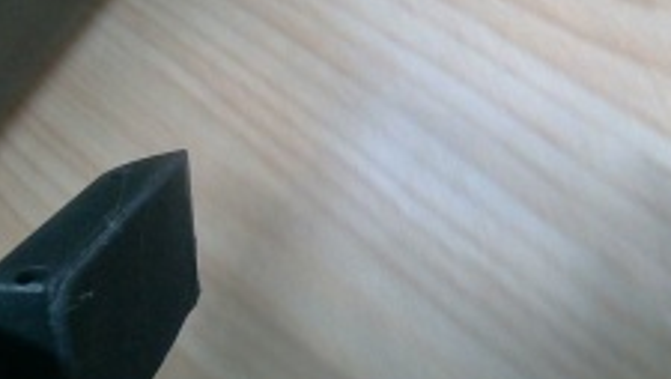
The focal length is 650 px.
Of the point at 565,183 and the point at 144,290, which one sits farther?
the point at 565,183

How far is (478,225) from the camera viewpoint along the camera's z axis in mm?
118

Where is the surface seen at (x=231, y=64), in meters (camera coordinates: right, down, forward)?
(-0.023, -0.028, 0.144)

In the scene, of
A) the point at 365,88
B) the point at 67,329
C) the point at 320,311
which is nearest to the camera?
the point at 67,329

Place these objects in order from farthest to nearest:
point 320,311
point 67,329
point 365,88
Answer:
point 365,88, point 320,311, point 67,329

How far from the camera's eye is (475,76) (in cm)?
13.3

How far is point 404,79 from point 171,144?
5.0cm

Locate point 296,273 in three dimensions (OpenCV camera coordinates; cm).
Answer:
(-0.7, 1.5, 11.9)

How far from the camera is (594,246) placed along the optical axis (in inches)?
4.45

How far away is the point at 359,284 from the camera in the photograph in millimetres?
116

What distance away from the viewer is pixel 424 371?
0.354 ft

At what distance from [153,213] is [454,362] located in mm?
56

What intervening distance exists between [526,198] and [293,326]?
1.91 inches

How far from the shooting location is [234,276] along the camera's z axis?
4.76 inches

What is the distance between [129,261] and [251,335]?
0.043 metres

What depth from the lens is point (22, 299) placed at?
63 mm

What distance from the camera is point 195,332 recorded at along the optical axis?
11.7 centimetres

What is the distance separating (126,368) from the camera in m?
0.075

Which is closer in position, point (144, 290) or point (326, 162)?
point (144, 290)

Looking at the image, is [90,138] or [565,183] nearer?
[565,183]

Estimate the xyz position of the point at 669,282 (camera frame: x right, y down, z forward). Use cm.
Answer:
(5.8, 1.6, 10.8)

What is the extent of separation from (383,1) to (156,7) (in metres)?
0.054

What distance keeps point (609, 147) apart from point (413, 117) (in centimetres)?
3.9
